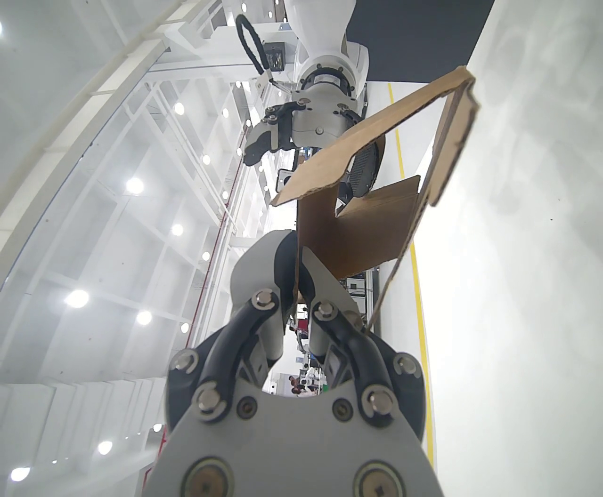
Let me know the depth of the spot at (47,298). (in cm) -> Around 318.1 centimeters.
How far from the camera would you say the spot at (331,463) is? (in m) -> It's about 0.047 meters away.
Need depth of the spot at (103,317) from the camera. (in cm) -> Roughly 393.2 centimeters from the viewpoint.
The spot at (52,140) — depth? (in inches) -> Somewhere near 121.4 inches.
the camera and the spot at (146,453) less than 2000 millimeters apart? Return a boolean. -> False
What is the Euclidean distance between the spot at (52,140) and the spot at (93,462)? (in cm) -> Approximately 528.6 centimeters.
